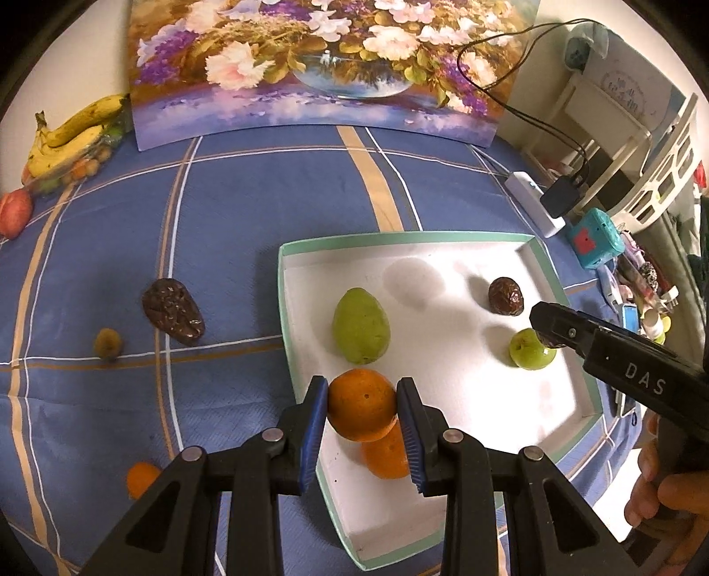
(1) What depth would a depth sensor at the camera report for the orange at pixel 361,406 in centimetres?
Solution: 11.1
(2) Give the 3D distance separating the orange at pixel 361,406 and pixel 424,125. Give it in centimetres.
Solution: 43.3
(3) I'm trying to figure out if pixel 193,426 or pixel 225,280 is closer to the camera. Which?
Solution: pixel 193,426
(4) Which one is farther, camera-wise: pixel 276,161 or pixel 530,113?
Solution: pixel 530,113
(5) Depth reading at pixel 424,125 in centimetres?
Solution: 35.5
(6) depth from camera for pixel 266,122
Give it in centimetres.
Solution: 29.2
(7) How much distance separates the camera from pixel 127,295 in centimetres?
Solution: 17.1
